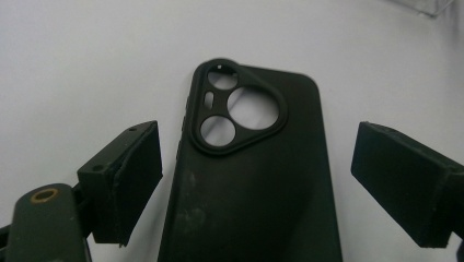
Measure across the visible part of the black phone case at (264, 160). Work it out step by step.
Physical span ≈ 7.5 cm
Opposite edges: (177, 160), (327, 160)
Span in pixels = 327 − 177 = 150 px
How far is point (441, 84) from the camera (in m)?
0.175
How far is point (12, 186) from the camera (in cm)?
10.6
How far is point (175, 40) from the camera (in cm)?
16.2
